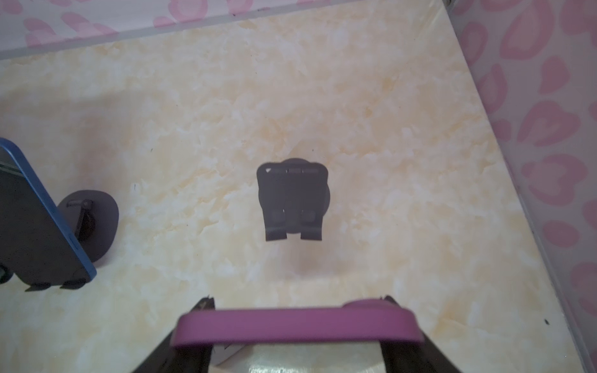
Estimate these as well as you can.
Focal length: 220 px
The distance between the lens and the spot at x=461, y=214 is 26.1 centimetres.
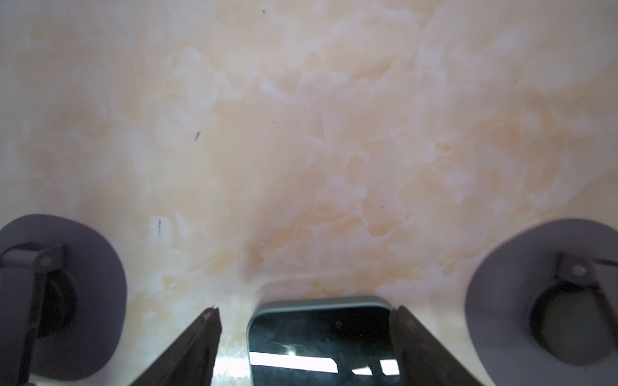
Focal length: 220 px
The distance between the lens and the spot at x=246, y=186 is 11.1 centimetres.
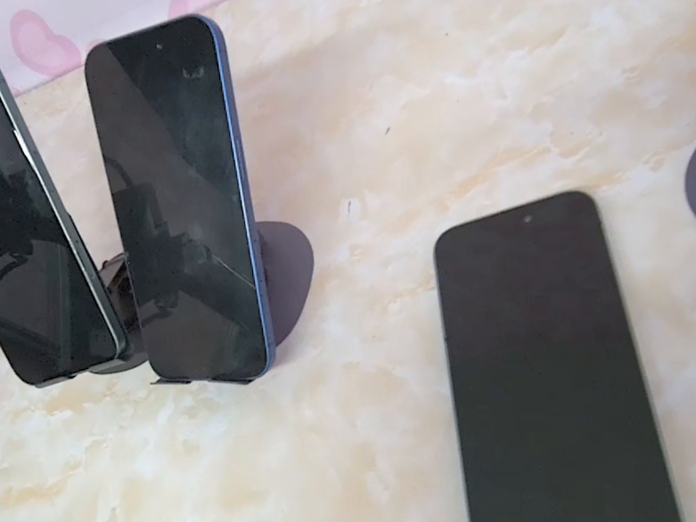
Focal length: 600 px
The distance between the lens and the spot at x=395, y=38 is 38.8 centimetres.
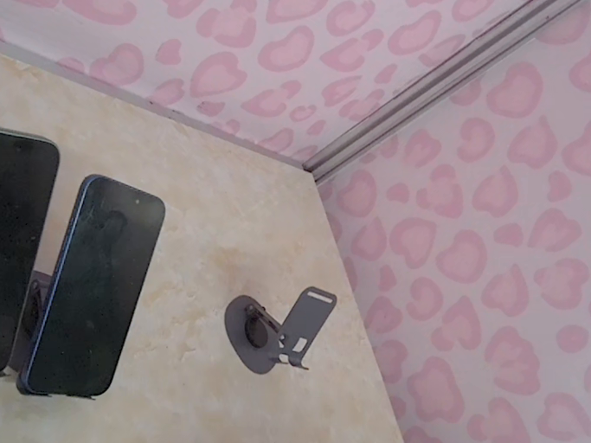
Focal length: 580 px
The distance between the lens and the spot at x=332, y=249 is 88.1 centimetres.
